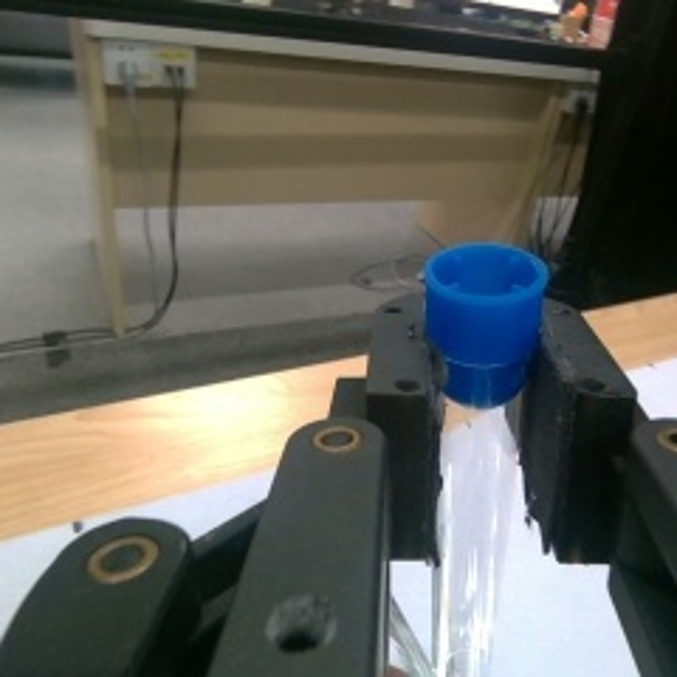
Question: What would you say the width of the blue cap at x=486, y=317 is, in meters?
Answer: 0.018 m

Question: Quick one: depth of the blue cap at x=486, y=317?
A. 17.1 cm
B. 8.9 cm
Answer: B. 8.9 cm

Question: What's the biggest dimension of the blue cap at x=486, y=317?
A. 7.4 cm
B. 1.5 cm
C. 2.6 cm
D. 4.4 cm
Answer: C. 2.6 cm

